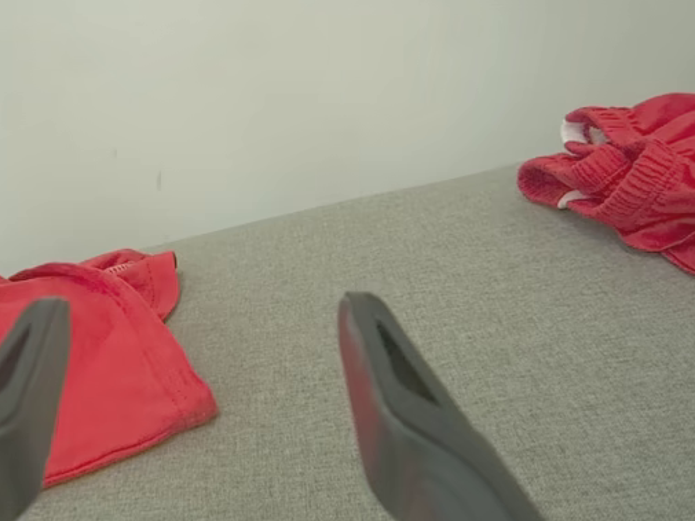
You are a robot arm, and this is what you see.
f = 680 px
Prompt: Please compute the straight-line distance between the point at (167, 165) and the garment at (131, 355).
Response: 36.8 centimetres

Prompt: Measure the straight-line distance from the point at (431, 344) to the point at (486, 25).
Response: 40.5 centimetres

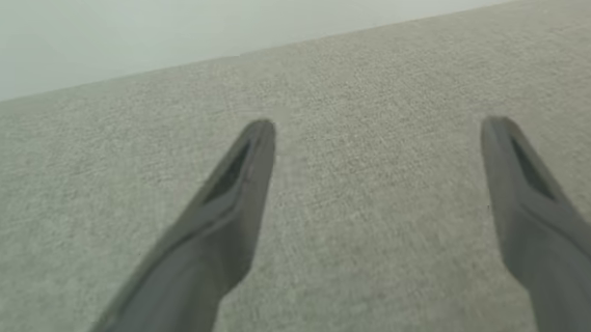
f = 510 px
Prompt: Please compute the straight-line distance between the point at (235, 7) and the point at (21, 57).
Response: 19.0 centimetres

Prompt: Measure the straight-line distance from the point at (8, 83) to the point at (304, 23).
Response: 27.2 centimetres

